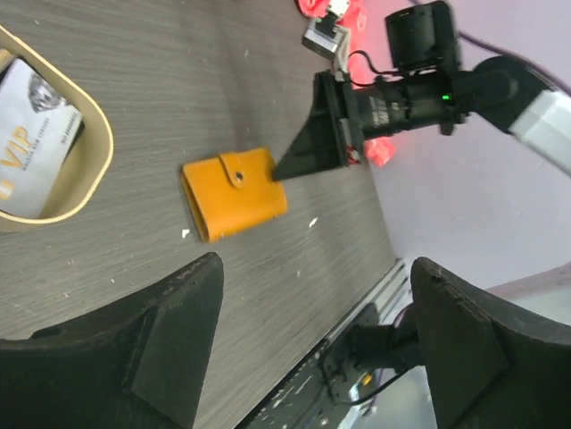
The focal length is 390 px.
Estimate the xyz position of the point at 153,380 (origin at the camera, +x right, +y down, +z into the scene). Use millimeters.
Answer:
(-30, 38, 90)

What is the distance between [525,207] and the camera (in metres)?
0.670

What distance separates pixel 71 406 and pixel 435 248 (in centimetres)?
79.7

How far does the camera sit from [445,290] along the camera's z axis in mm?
103

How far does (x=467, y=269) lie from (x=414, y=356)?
34.3 centimetres

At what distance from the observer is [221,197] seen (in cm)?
38.8

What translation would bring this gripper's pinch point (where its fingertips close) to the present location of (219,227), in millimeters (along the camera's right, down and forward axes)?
(-75, -6, 232)

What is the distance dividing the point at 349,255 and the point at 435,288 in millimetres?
531

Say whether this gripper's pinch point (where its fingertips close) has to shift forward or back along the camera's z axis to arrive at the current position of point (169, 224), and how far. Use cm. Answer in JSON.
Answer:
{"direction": "forward", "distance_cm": 21.2}

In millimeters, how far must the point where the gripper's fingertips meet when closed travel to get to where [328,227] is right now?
454

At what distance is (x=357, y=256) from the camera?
65.7 cm

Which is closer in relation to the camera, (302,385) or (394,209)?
(302,385)

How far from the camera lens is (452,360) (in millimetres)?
97

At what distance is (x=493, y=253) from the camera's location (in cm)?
71.7

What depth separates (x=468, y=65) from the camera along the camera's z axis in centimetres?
67.7

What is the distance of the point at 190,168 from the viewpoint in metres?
0.378

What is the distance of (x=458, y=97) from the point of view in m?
0.359

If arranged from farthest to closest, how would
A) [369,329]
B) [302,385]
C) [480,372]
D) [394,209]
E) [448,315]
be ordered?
[394,209] → [369,329] → [302,385] → [448,315] → [480,372]

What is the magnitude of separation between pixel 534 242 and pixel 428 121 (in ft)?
1.459

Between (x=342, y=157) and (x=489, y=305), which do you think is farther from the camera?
(x=342, y=157)

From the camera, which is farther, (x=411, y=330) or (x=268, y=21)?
(x=268, y=21)

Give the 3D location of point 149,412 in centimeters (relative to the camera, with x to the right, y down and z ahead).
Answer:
(-3.0, 4.4, 8.8)

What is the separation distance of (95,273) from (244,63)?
1.072 ft

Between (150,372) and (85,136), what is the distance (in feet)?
0.808

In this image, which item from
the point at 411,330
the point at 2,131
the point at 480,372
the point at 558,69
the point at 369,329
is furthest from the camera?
the point at 558,69

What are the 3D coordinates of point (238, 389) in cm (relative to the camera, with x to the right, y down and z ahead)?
(-4.6, 17.2, 38.5)

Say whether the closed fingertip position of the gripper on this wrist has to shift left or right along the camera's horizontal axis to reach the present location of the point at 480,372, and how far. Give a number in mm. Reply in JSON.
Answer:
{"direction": "right", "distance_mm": 31}
